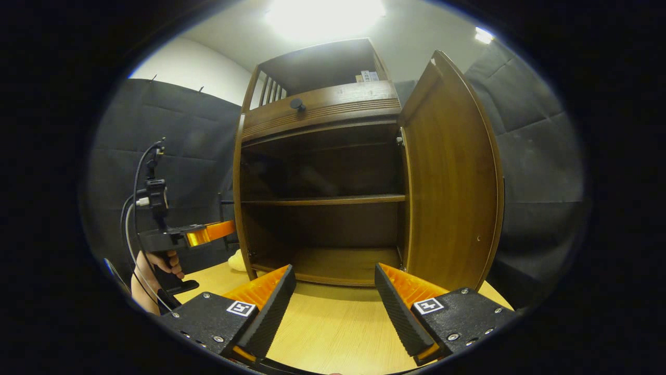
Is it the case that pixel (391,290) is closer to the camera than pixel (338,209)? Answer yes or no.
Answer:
yes
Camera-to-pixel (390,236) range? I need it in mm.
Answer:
Maybe 744 millimetres.
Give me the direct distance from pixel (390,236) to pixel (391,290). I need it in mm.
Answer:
Best guess: 707 millimetres.
